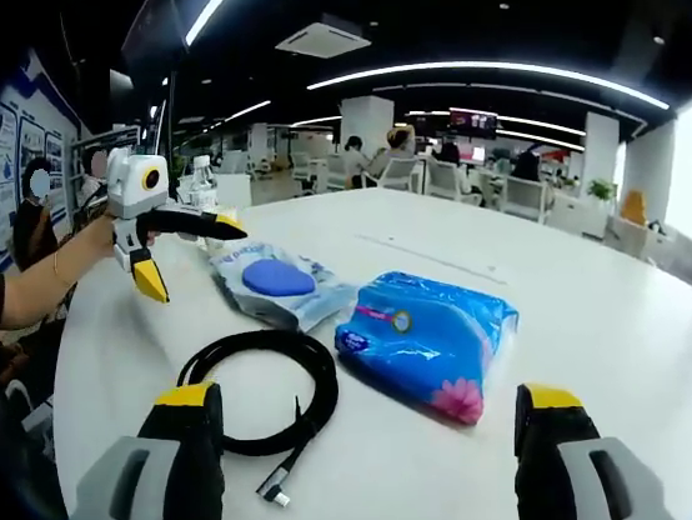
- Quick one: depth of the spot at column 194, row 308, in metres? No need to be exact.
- 0.29 metres
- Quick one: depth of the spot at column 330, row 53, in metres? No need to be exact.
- 3.11 metres
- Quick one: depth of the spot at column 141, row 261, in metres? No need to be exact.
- 0.19 metres
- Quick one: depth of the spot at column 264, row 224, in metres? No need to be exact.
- 0.62 metres
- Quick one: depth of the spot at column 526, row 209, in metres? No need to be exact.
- 2.12 metres
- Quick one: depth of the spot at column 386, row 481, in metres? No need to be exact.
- 0.12 metres
